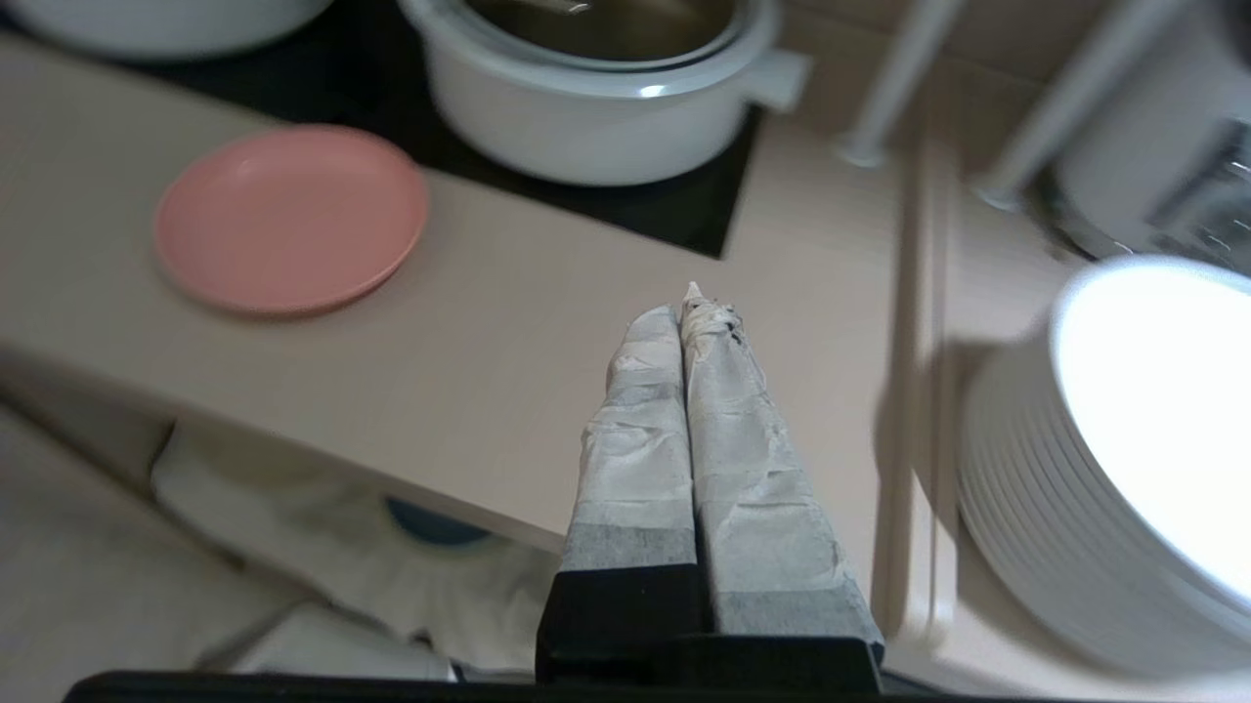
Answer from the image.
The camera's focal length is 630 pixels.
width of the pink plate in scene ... 0.191 m
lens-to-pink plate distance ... 0.488 m
